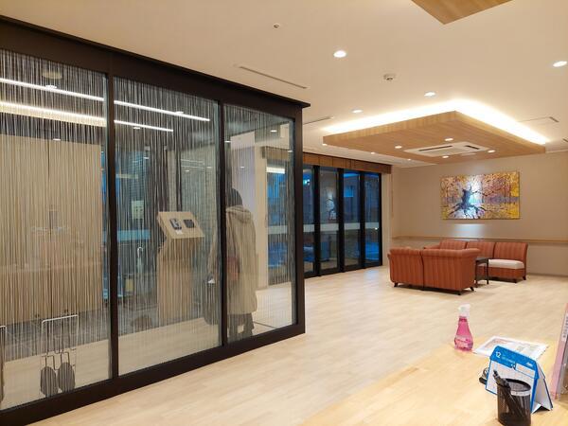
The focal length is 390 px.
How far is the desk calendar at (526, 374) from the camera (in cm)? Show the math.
Edge pixels: (486, 373), (552, 405)
True size: about 23.3 cm
Size in pixels = sqrt((552 - 486)^2 + (405 - 373)^2) = 73 px
Distance from the camera = focal length * true size / size in pixels = 390 * 23.3 / 73 = 124.5 cm
